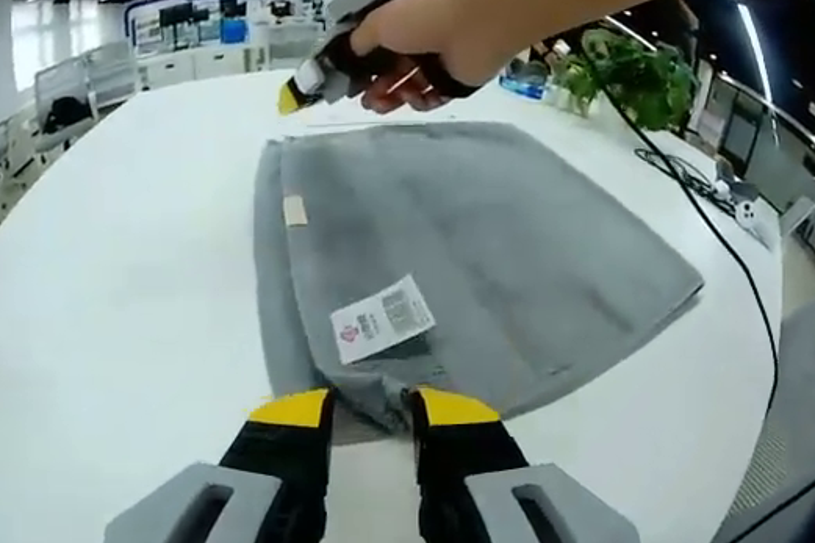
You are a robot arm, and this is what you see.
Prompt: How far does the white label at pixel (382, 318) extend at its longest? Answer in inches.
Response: 1.9 in

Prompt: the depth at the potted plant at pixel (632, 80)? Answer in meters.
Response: 0.552 m

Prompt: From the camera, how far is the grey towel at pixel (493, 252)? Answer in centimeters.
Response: 23.5 cm

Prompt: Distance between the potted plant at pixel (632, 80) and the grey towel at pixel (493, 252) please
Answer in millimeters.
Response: 715 mm

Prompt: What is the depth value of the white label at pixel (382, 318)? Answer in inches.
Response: 6.6 in

